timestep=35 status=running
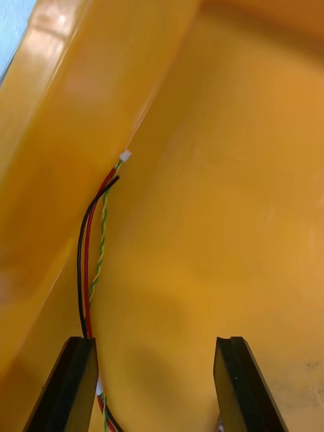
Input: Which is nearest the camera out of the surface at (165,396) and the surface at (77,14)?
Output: The surface at (77,14).
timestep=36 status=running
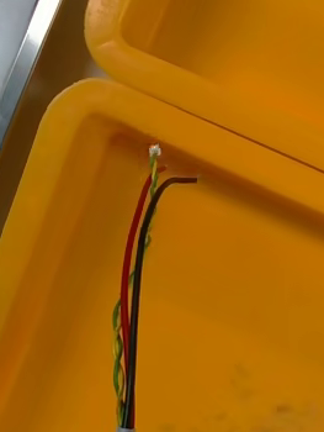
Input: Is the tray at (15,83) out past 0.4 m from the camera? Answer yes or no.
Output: No.
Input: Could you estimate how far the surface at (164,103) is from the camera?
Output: 0.22 m.
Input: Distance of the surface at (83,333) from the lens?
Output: 0.30 m.
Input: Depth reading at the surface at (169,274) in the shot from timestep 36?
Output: 0.29 m.
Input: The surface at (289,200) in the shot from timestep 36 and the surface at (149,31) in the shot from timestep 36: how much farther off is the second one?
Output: 0.05 m.
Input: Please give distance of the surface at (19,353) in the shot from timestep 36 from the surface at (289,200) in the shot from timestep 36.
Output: 0.19 m.
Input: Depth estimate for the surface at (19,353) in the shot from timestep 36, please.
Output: 0.30 m.
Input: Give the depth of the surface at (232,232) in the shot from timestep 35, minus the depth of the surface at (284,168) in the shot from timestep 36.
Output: -0.09 m.
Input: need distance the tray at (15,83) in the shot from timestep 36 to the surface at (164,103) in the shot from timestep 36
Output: 0.09 m.
